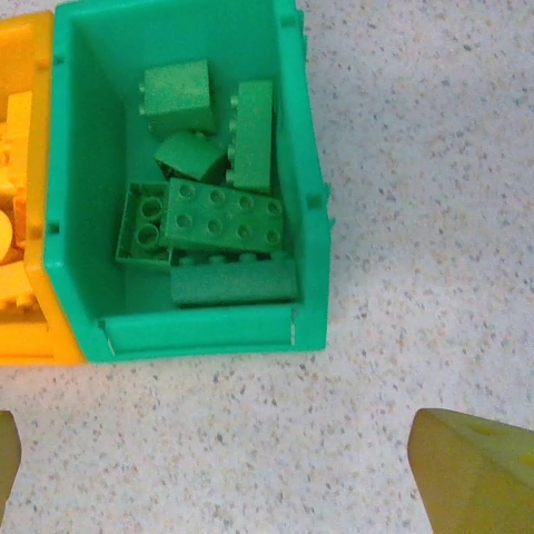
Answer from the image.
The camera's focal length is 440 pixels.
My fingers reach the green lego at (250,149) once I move 0.022 m right, 0.028 m up and 0.169 m forward.
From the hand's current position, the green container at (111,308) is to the left.
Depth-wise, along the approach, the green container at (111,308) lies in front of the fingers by 0.134 m.
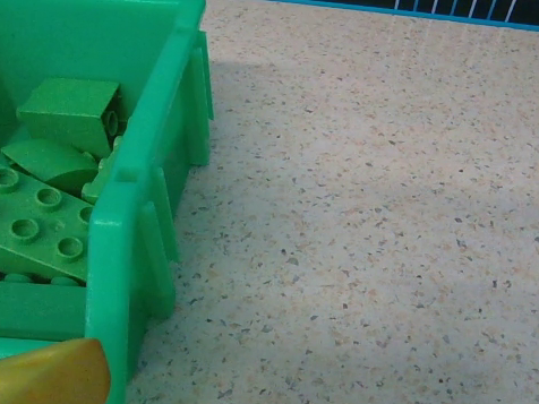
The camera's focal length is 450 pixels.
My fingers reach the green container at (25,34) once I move 0.144 m left, 0.049 m up and 0.156 m forward.
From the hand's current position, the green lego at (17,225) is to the left.
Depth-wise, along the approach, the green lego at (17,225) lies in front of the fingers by 0.067 m.
